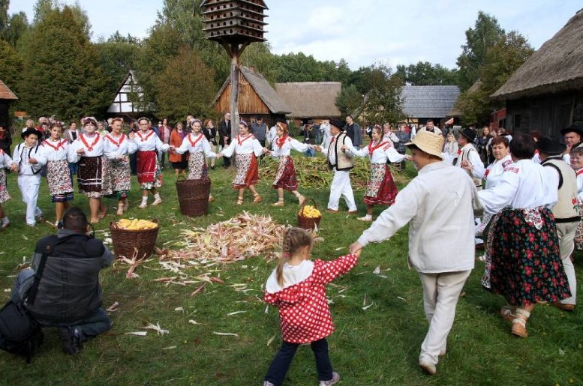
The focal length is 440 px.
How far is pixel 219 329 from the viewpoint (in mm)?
4649

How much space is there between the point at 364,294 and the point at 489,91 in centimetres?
2860

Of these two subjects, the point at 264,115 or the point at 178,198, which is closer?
the point at 178,198

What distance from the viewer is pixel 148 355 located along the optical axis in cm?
413

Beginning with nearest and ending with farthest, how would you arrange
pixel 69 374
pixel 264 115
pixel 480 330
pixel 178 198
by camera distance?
pixel 69 374 < pixel 480 330 < pixel 178 198 < pixel 264 115

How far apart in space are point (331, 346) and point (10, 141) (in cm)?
1697

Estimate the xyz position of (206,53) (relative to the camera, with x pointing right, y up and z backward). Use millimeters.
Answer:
(-7600, 12501, -39349)

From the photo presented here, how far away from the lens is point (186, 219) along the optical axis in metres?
9.11

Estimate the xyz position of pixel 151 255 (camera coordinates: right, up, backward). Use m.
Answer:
(-2.18, -0.98, -6.79)

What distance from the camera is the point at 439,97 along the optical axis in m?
55.3

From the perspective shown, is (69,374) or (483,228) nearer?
(69,374)

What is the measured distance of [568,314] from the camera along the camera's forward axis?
4.90m

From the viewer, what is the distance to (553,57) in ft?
48.3

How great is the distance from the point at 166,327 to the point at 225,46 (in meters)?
11.4

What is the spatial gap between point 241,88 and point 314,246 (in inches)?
1365

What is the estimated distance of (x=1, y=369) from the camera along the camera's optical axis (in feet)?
12.7

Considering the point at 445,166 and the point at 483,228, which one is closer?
the point at 445,166

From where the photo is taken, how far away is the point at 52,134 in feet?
27.2

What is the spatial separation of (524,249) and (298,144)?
670cm

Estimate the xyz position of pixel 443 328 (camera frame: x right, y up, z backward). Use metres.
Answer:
(1.26, -1.13, -3.61)

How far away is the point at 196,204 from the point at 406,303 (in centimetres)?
527

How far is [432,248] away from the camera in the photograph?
3.53 metres

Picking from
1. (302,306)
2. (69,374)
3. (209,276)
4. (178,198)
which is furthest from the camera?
(178,198)
